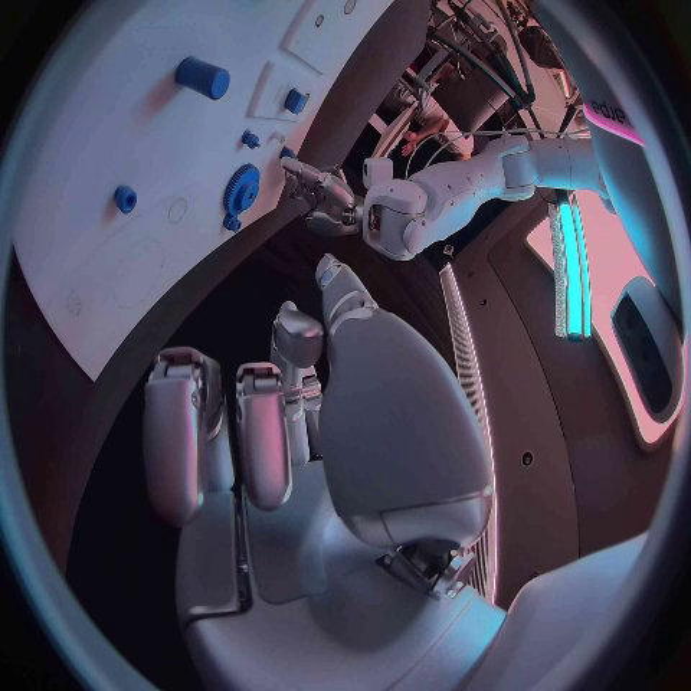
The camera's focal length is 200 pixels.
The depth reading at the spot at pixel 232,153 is 0.157 m.
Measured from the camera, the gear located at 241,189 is 0.197 m away.
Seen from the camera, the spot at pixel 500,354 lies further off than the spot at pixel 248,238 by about 1.026 m.
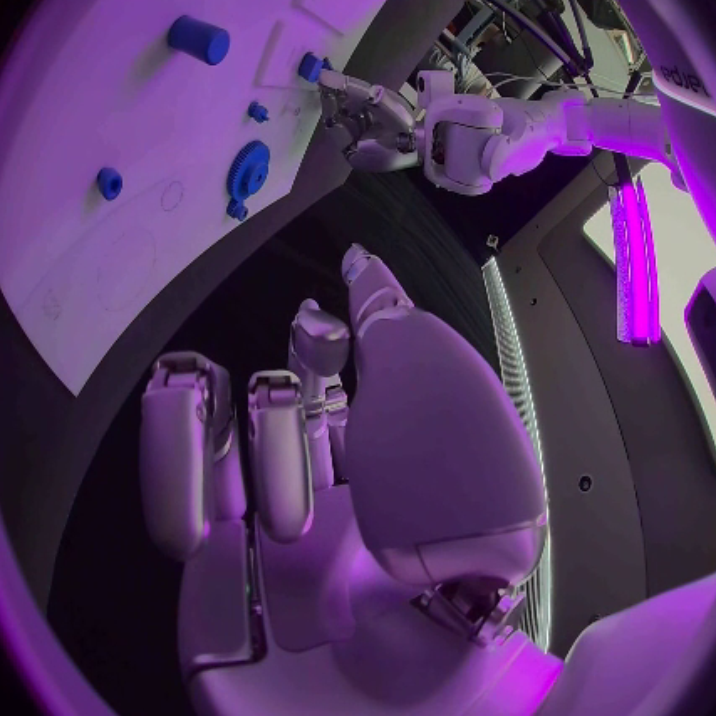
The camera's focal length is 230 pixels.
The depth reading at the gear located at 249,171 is 0.198 m.
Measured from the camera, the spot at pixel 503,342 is 1.854 m away.
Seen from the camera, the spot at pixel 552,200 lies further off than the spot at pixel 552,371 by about 0.511 m.
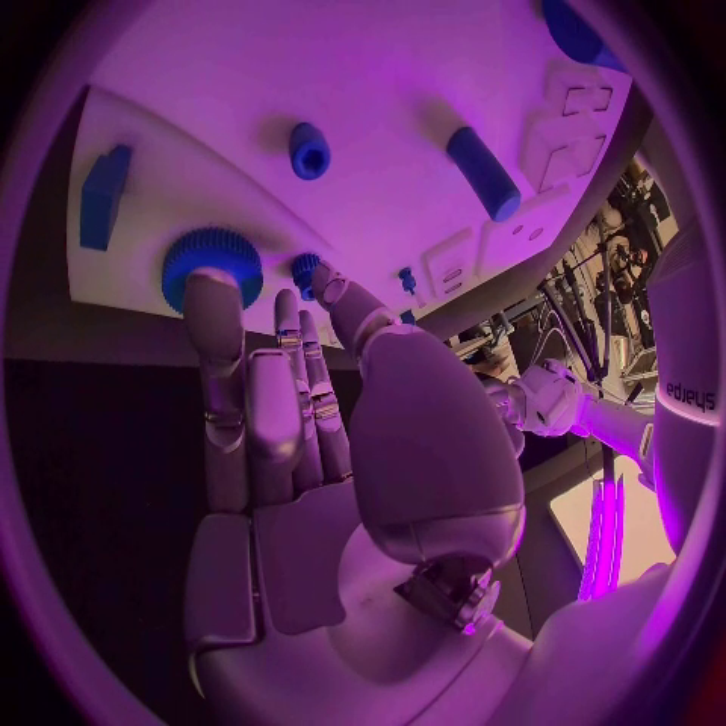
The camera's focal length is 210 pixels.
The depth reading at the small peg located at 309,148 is 0.048 m.
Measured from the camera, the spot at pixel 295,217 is 0.097 m away.
